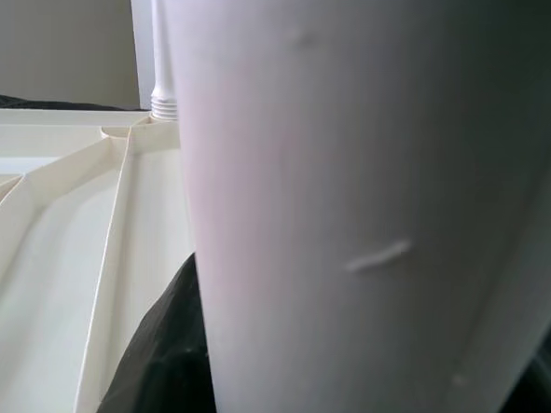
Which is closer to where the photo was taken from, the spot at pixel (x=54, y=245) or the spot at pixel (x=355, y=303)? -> The spot at pixel (x=355, y=303), I think.
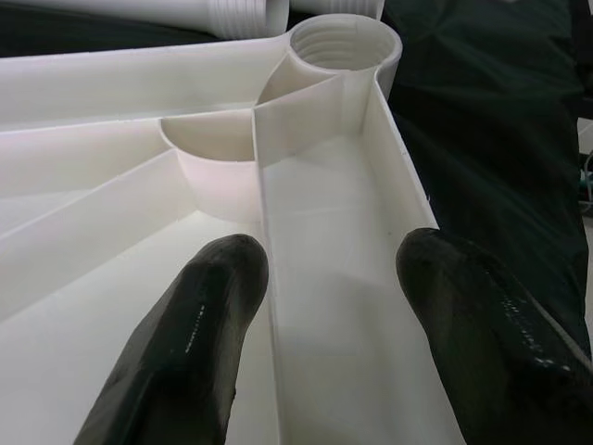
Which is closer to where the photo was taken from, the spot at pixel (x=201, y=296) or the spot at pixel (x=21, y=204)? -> The spot at pixel (x=201, y=296), I think.
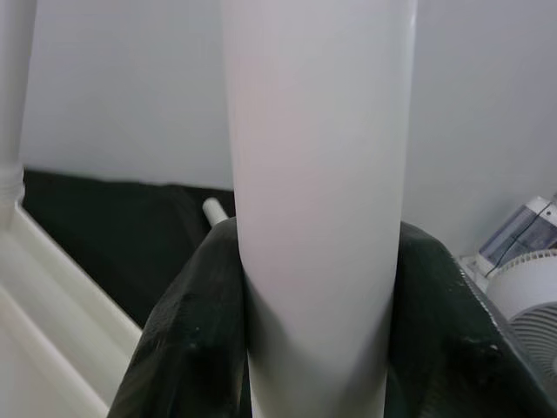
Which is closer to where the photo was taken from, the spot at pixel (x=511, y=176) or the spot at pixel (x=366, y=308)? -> The spot at pixel (x=366, y=308), I think.
